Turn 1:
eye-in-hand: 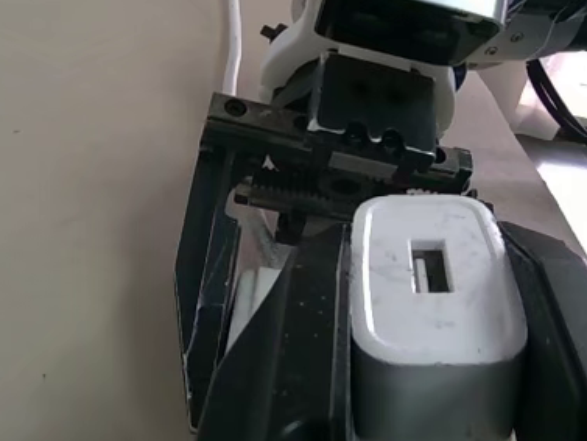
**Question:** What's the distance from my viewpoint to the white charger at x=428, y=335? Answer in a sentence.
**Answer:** The white charger at x=428, y=335 is at a depth of 72 millimeters.

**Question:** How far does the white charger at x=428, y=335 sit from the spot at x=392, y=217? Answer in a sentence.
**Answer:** In the real scene, the spot at x=392, y=217 and the white charger at x=428, y=335 are separated by 24 millimeters, point to point.

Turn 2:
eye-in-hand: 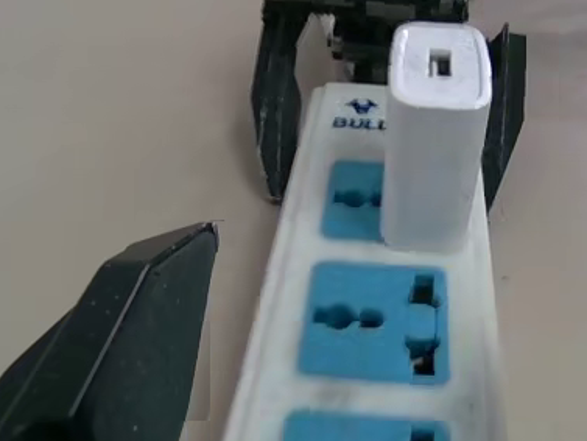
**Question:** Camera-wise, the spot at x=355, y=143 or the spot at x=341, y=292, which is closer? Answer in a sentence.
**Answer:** Out of the spot at x=355, y=143 and the spot at x=341, y=292, closest to the camera is the spot at x=341, y=292.

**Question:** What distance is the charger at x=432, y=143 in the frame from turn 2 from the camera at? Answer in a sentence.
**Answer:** The charger at x=432, y=143 in the frame from turn 2 sits 131 millimeters from the camera.

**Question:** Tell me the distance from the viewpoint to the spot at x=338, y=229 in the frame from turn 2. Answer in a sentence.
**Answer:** The camera is separated from the spot at x=338, y=229 in the frame from turn 2 by 161 millimeters.

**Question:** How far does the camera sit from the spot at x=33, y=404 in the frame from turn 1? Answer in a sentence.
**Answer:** The spot at x=33, y=404 in the frame from turn 1 has a depth from the camera of 166 millimeters.

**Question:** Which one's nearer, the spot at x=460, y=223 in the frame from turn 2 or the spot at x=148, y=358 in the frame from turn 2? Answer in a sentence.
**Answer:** Comparing how far the spot at x=460, y=223 in the frame from turn 2 and the spot at x=148, y=358 in the frame from turn 2 are from the camera, the nearer is the spot at x=148, y=358 in the frame from turn 2.

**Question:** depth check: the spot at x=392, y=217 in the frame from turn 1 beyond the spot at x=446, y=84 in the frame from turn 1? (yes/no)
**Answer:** no

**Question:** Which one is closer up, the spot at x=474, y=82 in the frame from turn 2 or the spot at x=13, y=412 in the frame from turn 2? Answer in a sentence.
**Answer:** Between the spot at x=474, y=82 in the frame from turn 2 and the spot at x=13, y=412 in the frame from turn 2, the one closer to the camera is the spot at x=13, y=412 in the frame from turn 2.

